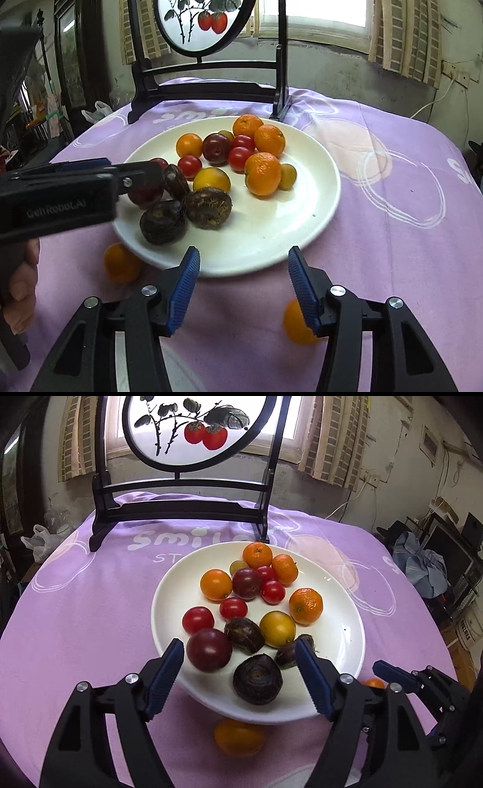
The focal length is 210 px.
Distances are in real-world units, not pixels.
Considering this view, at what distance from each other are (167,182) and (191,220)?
45 mm

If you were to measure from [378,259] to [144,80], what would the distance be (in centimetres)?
56.7

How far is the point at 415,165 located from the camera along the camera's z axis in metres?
0.238

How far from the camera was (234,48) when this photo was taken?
2.726 ft

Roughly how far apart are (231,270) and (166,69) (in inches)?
17.46

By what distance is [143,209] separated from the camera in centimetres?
20.5

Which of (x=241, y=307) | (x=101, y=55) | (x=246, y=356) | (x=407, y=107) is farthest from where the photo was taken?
(x=101, y=55)

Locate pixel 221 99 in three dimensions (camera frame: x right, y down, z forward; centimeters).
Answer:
(-4.3, -20.0, 39.4)

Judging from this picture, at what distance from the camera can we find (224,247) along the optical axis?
17.9 centimetres

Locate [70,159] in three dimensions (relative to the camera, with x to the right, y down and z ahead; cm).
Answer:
(-35.7, -7.8, 31.7)

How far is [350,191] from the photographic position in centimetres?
22.2

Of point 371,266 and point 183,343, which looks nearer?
point 183,343

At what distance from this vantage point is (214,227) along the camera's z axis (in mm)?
194

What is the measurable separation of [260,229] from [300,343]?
0.354 ft

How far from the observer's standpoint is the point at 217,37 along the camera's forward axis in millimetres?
288

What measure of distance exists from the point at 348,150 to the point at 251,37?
2.782 ft

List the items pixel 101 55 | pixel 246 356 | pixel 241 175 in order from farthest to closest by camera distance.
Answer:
1. pixel 101 55
2. pixel 241 175
3. pixel 246 356

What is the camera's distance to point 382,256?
0.160m

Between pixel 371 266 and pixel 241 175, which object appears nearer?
pixel 371 266

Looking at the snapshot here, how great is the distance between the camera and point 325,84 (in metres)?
0.815

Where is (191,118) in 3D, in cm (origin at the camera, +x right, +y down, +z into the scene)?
(-9.8, -15.2, 37.7)

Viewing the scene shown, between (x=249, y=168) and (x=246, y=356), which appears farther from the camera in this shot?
(x=249, y=168)

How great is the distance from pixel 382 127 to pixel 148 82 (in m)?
0.539
